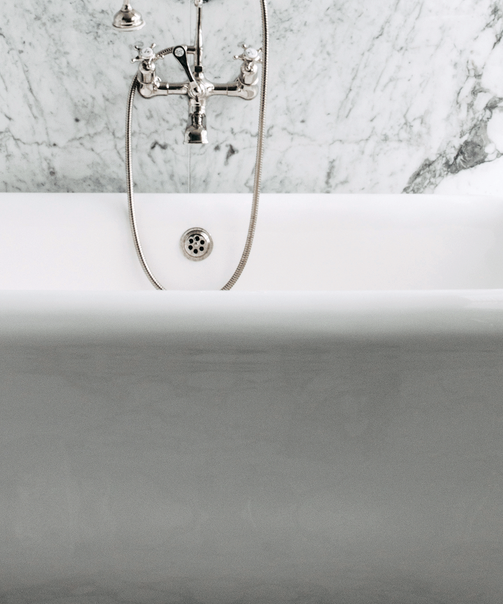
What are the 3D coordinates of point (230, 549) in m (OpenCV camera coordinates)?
(-0.02, 0.29, 1.00)

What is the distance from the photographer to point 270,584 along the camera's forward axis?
102 cm

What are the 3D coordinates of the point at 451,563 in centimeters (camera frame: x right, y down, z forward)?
(24, 31, 99)

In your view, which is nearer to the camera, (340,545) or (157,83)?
(340,545)

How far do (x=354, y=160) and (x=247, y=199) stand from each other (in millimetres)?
318

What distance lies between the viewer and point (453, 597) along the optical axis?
102cm

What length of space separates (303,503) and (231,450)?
0.35ft

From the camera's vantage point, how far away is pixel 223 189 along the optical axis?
1.92 m

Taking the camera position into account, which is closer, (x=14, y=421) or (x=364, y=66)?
(x=14, y=421)

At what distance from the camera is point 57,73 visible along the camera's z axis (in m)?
1.87

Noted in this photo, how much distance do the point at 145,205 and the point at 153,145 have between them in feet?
0.70

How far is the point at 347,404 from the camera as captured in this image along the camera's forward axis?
916 mm

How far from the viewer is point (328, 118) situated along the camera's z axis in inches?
73.2

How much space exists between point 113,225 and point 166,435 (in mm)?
889

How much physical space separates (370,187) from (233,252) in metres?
0.40

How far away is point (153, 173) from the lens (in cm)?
190

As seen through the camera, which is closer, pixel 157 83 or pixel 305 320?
pixel 305 320

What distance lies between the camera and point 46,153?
1.91 m

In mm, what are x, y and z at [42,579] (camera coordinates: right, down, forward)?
(-246, 326, 1038)

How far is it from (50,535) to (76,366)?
23 centimetres

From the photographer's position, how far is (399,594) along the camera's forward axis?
102 centimetres
